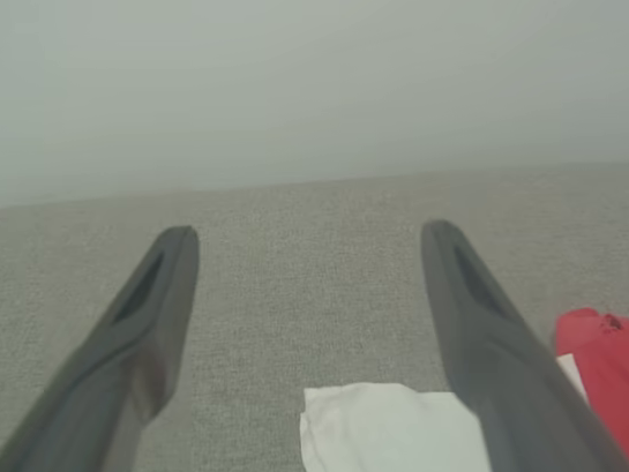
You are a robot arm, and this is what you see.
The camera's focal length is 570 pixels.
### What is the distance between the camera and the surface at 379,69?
roughly 59.6 centimetres

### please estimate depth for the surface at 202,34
roughly 56.6 centimetres

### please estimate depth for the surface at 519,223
roughly 39.7 centimetres

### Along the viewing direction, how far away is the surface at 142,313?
roughly 8.4 centimetres

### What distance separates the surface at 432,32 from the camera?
roughly 57.8 centimetres

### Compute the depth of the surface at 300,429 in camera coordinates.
roughly 26.4 centimetres

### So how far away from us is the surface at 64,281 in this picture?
roughly 37.3 centimetres

